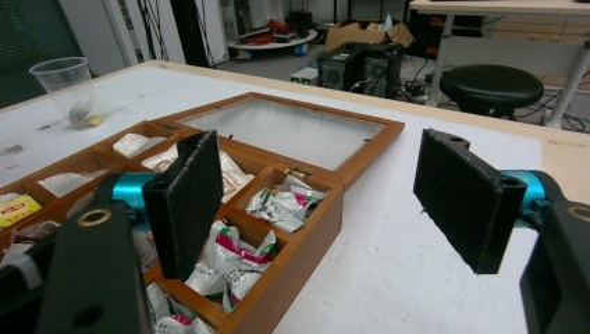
1. Tell me the distance between the camera and pixel (70,85).
Options: 265 mm | 165 mm | 427 mm | 687 mm
427 mm
2. Is pixel (483,291) farther from the camera than pixel (388,17), or is it the other way around?
Options: pixel (388,17) | pixel (483,291)
pixel (388,17)
3. How far is pixel (333,274) beyond pixel (121,205) as seen from the camera?
Options: 39 mm | 79 mm | 161 mm
161 mm
